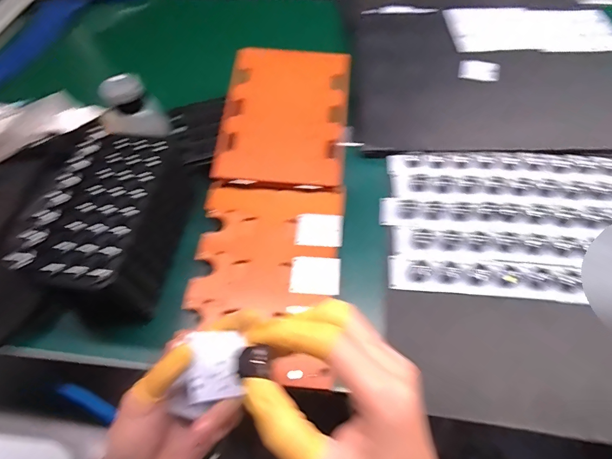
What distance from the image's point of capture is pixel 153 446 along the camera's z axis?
251 millimetres

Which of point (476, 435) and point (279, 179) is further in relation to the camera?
point (476, 435)

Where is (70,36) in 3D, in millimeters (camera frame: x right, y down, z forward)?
(-508, -416, 760)

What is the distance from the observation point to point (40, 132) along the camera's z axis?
1.747 ft

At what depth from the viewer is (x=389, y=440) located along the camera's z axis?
16.5 cm

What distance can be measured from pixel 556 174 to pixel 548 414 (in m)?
0.313

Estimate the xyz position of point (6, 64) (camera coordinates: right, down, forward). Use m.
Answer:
(-0.586, -0.322, 0.688)

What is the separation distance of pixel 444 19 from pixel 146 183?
631mm

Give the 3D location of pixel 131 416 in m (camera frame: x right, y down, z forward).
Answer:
(-0.119, 0.127, 0.240)

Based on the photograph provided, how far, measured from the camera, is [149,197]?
14.65 inches

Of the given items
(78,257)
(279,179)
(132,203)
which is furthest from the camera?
(279,179)

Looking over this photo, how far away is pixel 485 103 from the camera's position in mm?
568

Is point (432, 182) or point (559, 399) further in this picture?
point (432, 182)

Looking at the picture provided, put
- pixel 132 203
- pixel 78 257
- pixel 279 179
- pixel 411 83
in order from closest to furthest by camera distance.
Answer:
pixel 78 257 < pixel 132 203 < pixel 279 179 < pixel 411 83

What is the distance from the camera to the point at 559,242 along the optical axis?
429 millimetres

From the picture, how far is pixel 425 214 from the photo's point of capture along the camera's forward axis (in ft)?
1.525

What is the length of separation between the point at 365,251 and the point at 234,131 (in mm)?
241

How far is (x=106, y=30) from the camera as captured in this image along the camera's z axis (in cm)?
79.6

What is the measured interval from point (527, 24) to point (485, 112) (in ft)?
0.828

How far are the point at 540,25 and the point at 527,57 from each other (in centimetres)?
9.7

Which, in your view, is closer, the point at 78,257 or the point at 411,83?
the point at 78,257

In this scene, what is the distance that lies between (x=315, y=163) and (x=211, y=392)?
310 millimetres

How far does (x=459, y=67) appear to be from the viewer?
23.58 inches
